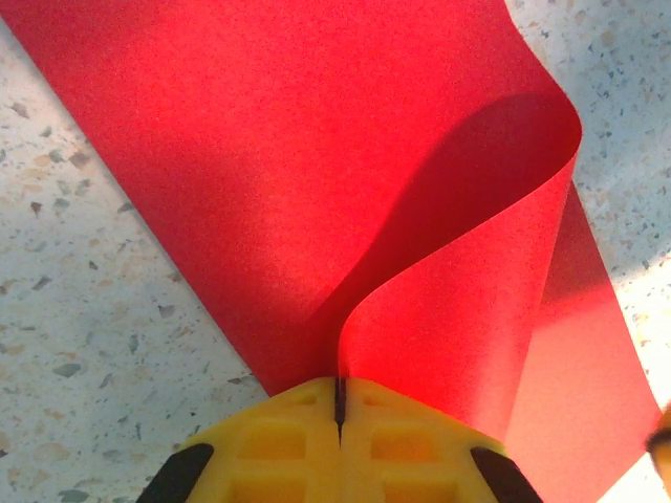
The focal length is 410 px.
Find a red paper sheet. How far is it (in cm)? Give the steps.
Location: (348, 170)
Edge pixels: (210, 311), (548, 75)
Span in pixels = √((548 - 210)² + (311 - 75)²) = 412 px
Physical span ≈ 9.7 cm
Depth = focal length × physical span / span in pixels = 410 × 9.7 / 412 = 9.7 cm
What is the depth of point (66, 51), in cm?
7.2
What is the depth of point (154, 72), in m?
0.076
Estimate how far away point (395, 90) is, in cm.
9.0
